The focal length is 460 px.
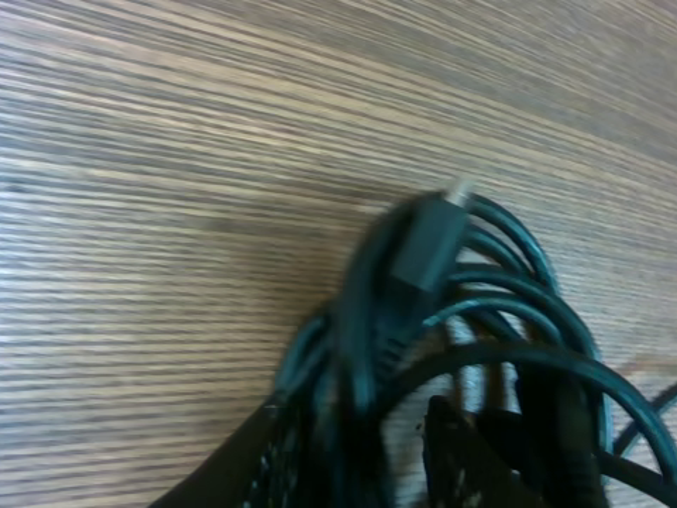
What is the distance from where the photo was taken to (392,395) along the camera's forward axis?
10.2cm

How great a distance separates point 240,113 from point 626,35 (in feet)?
0.540

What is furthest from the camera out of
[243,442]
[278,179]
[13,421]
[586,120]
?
[586,120]

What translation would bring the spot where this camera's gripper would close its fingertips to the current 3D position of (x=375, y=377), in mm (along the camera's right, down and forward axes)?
(3, -7, 5)

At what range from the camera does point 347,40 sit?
12.9cm

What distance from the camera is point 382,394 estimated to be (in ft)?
0.331

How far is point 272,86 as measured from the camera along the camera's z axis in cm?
12.0

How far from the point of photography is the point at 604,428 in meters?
0.126

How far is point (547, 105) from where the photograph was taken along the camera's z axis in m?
0.159

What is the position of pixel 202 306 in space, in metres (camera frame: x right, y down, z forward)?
(-0.032, 0.013, 0.111)

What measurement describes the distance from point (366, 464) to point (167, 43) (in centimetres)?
10.7

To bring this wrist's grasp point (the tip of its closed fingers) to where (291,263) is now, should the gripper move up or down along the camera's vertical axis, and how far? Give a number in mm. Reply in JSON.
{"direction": "up", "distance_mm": 32}

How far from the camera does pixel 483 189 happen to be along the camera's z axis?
0.146 meters

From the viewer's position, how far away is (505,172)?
0.492 feet

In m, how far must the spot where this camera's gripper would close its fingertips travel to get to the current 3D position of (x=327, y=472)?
0.019

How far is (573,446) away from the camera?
113 millimetres

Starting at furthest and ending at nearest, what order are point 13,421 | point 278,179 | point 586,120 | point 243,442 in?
point 586,120
point 278,179
point 13,421
point 243,442

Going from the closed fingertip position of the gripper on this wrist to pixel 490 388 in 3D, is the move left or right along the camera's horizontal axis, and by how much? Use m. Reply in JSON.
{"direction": "right", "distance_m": 0.042}

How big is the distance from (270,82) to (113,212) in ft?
0.165

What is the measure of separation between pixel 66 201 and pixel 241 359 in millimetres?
52

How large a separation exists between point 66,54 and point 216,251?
5.3 centimetres

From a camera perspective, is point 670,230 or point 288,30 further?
point 670,230

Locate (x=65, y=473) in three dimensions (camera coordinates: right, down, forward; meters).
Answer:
(-0.057, 0.046, 0.099)

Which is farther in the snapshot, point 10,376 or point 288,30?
point 288,30

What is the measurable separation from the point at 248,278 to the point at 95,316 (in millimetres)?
34

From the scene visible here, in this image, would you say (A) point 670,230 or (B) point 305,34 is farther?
(A) point 670,230

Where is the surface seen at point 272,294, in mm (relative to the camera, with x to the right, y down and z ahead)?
(-16, 10, 118)
